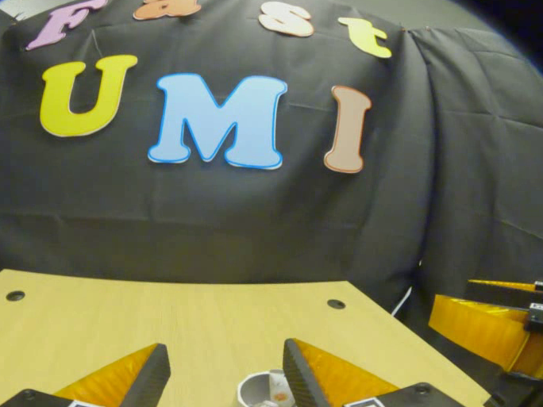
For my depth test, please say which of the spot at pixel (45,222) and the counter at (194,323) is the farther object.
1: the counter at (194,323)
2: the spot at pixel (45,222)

2

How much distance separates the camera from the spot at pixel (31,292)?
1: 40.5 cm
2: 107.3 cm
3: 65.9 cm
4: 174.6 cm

1

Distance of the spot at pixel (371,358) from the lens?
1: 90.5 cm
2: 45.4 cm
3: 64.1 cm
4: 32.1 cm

2

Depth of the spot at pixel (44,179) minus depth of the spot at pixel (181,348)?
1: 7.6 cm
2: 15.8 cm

2

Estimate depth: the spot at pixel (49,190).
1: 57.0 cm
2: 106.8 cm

1

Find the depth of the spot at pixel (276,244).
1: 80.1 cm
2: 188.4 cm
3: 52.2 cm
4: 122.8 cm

1

